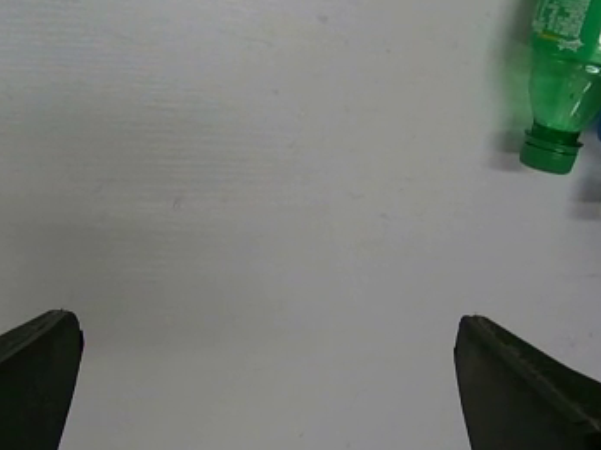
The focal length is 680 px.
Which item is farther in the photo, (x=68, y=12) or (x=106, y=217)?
(x=106, y=217)

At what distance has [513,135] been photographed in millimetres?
416

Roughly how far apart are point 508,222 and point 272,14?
0.674ft

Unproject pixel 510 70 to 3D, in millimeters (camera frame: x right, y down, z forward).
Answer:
(121, -89, 398)

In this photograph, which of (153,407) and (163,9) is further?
(153,407)

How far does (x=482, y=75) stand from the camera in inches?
15.51

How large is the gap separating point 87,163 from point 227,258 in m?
0.095

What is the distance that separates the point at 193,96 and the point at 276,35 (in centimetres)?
5.2

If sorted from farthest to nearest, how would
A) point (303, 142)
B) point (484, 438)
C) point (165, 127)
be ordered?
point (303, 142) → point (165, 127) → point (484, 438)

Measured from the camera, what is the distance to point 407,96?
1.260ft

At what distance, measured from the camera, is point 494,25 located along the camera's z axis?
38.4 centimetres

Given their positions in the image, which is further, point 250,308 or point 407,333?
point 407,333

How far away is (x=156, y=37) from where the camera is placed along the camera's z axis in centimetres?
32.9

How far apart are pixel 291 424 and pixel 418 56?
248mm

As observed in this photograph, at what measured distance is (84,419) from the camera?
398mm

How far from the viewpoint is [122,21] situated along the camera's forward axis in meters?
0.322

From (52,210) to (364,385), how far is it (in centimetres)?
23.4

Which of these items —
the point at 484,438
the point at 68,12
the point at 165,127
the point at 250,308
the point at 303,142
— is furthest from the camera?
the point at 250,308

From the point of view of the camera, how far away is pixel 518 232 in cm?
44.7

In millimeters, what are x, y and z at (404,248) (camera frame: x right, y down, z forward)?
(64, 15, 423)

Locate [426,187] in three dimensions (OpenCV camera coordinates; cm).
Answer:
(7.6, -2.2, 41.1)

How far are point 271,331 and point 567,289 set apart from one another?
0.217 metres

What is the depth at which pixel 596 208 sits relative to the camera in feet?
1.510
